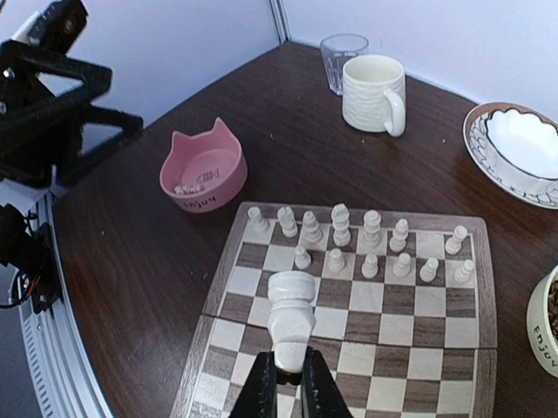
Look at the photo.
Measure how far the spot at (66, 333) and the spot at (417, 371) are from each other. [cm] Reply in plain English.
43.8 centimeters
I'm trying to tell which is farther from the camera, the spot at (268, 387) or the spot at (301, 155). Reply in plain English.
I'd go with the spot at (301, 155).
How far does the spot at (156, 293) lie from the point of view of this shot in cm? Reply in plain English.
I'd estimate 33.3 centimeters.
